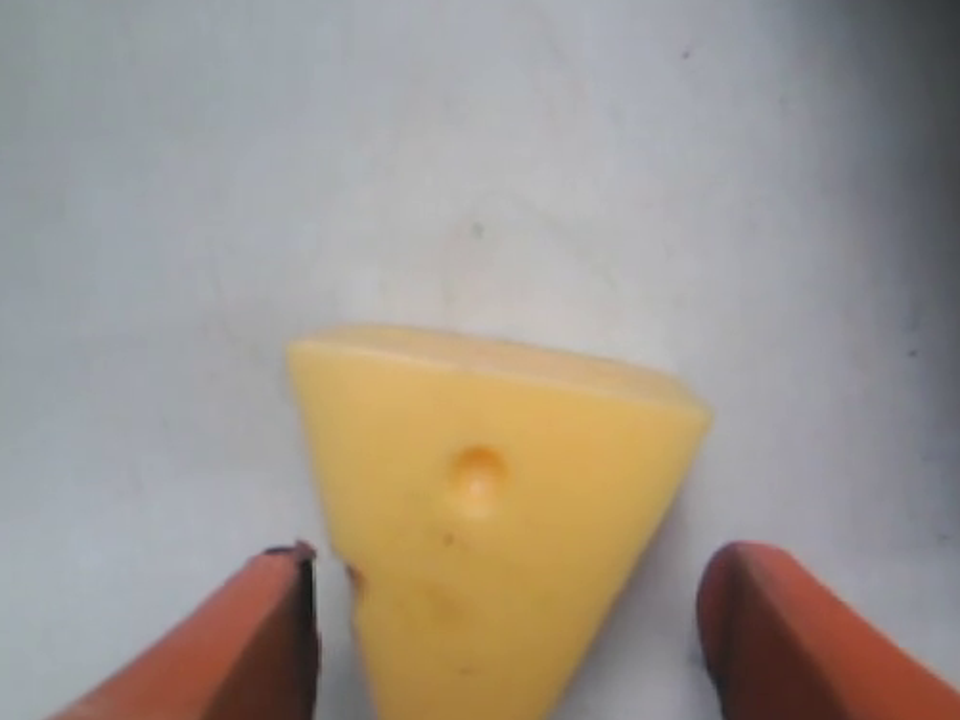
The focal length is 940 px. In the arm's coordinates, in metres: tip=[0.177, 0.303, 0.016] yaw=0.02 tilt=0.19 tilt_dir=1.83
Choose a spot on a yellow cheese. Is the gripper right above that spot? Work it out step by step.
Yellow cheese: pixel (485, 556)
Going straight down, the gripper lands at: (523, 612)
Offset right in the image ≈ -0.005 m
Offset up in the image ≈ 0.011 m
Image right, in the arm's axes = (cos(yaw), sin(yaw)) = (cos(0.02), sin(0.02)) = (1.000, 0.020)
Image up, in the arm's axes = (-sin(yaw), cos(yaw)) = (-0.020, 1.000)
Move = offset right * image right + offset up * image up = -0.005 * (1.000, 0.020) + 0.011 * (-0.020, 1.000) = (-0.005, 0.011) m
Goal = tip + move = (0.177, 0.303) + (-0.005, 0.011) = (0.172, 0.314) m
Distance to move = sqrt((-0.005)^2 + 0.011^2) = 0.012 m
Lined up (within 0.02 m)? 0.012 < 0.02, so yes
